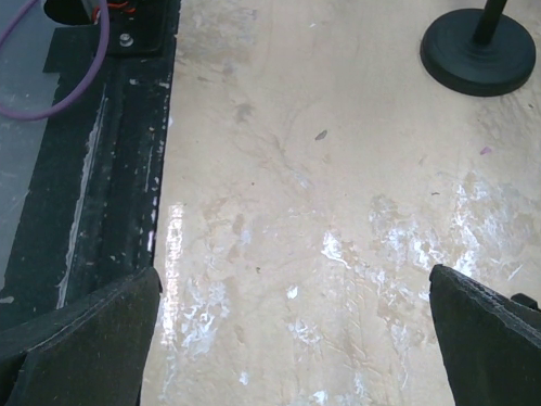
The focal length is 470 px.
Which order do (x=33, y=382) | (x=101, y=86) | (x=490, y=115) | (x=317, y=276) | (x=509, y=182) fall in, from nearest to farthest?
(x=33, y=382) < (x=317, y=276) < (x=509, y=182) < (x=490, y=115) < (x=101, y=86)

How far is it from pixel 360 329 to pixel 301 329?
0.042m

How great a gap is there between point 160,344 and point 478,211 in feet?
0.879

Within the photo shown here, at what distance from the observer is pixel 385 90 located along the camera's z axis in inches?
17.58

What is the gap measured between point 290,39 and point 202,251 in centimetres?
24.8

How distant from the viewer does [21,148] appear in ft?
1.415

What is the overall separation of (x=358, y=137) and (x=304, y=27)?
0.506 feet

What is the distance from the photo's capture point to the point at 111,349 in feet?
0.370

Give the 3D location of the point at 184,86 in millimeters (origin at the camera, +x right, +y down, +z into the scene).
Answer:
(-82, -113, 467)

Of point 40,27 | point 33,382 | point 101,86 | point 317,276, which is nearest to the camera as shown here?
point 33,382

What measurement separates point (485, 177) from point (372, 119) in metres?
0.111

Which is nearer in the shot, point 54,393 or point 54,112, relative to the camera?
point 54,393

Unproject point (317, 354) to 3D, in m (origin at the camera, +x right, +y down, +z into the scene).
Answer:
(0.033, 0.106, 0.326)

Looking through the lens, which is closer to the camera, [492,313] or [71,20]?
[492,313]

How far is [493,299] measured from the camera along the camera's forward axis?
0.359 feet

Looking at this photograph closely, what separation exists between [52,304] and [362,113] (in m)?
0.304

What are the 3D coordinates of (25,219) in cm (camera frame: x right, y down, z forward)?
(-19.9, 1.4, 39.3)

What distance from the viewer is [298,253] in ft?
1.204

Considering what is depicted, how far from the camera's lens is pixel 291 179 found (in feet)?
1.320

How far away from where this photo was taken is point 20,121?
1.474ft

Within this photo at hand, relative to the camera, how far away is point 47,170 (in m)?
0.417

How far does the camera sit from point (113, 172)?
415 mm

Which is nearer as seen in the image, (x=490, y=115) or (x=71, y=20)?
(x=490, y=115)
